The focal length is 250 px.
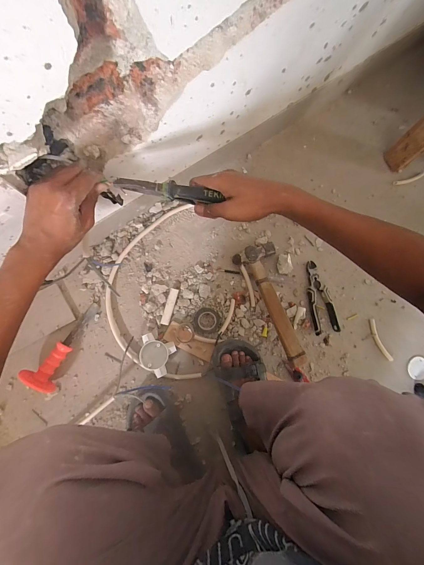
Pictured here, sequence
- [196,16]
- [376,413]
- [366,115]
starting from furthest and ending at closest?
1. [366,115]
2. [196,16]
3. [376,413]

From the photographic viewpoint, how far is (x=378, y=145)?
0.715m

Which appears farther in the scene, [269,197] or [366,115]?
[366,115]

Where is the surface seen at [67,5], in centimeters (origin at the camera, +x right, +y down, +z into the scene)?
(-11.6, -22.2, 20.0)

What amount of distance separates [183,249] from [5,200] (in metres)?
0.369

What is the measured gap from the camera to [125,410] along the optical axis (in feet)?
1.887

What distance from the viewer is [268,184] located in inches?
13.00

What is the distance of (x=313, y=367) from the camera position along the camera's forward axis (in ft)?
2.104

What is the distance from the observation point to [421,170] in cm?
72.3

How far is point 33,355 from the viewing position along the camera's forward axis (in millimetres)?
566

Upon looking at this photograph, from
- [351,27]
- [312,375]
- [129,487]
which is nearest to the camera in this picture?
[129,487]

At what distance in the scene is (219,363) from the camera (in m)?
0.570

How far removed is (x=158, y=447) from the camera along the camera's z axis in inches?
17.38

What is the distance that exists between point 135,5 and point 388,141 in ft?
2.538

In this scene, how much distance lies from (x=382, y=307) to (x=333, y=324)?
14.6cm

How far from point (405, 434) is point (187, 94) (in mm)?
435

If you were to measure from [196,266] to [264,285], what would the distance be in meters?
0.173

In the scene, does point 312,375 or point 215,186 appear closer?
point 215,186

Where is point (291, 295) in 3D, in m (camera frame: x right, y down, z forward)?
(0.206, 0.034, 0.648)

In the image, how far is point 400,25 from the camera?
556 mm

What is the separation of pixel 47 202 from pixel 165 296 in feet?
1.125

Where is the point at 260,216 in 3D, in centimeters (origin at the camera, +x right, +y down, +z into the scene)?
(6.5, -8.9, 33.7)

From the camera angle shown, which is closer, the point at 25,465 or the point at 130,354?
the point at 25,465
